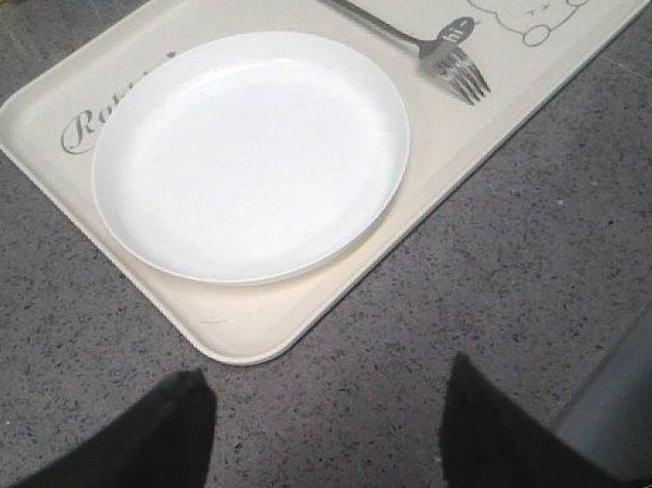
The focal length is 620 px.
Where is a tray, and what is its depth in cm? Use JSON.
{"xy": [52, 120], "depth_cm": 41.0}
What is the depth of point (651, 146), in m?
0.346
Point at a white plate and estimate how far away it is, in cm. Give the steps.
Location: (253, 156)
Edges: (95, 157), (407, 157)
Span in the image = 407 - 95 = 312 px
Actual span: about 18.2 cm
Distance = focal length * actual span / span in the image = 620 * 18.2 / 312 = 36.2 cm
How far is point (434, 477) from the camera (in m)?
0.273
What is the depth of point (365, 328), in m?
0.312
